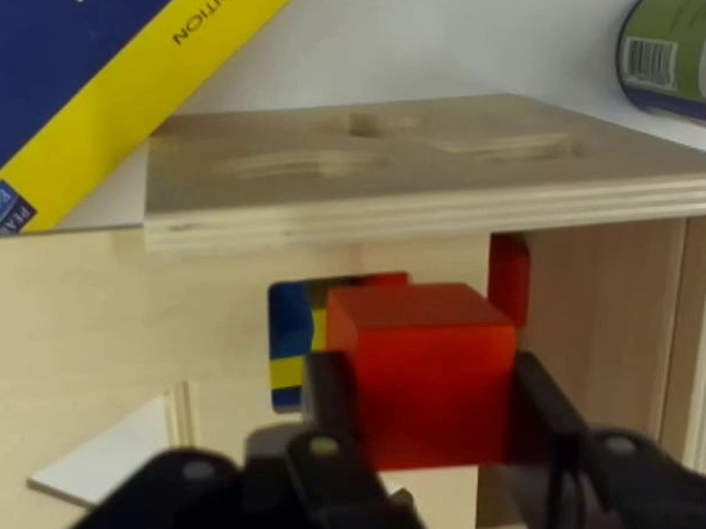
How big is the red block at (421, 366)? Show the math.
Actual span ≈ 3.7 cm
Edge pixels: (419, 285), (424, 467)
Span in pixels = √((424 - 419)² + (467 - 285)²) = 182 px
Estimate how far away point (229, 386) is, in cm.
20.7
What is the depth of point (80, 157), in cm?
26.3
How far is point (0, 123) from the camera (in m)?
0.26
